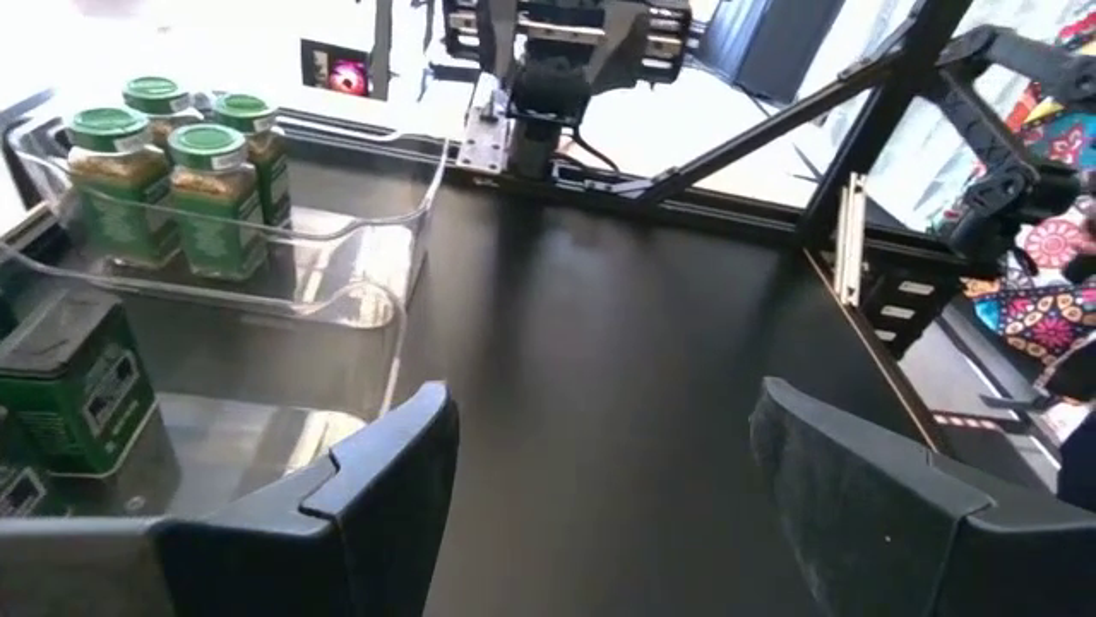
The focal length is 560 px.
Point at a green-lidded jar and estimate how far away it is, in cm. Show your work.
Pixel: (214, 180)
Edges: (205, 123), (228, 277)
Size in pixels = √((228 − 205)² + (277 − 123)²) = 156 px
Actual size ≈ 11.5 cm
Depth = focal length × actual size ÷ size in pixels = 560 × 11.5 ÷ 156 = 41.3 cm
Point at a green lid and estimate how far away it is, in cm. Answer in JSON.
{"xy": [208, 146], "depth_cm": 36.8}
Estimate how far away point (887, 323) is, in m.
0.766
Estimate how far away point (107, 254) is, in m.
0.400
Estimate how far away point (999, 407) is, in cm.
191.4
